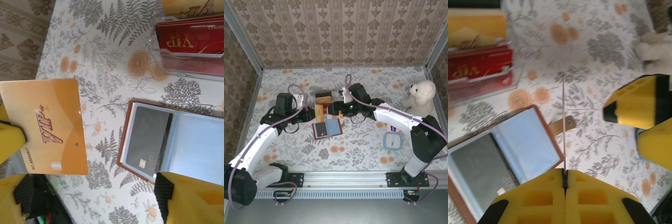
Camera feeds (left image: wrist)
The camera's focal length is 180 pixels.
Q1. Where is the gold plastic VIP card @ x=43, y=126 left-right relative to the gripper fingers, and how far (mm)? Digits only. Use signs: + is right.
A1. -36

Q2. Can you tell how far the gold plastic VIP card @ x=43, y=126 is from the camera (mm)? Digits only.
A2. 132

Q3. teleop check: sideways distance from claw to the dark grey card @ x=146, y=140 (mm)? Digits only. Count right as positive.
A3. 73

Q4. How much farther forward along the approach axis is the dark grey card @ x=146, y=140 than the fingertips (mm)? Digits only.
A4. 135

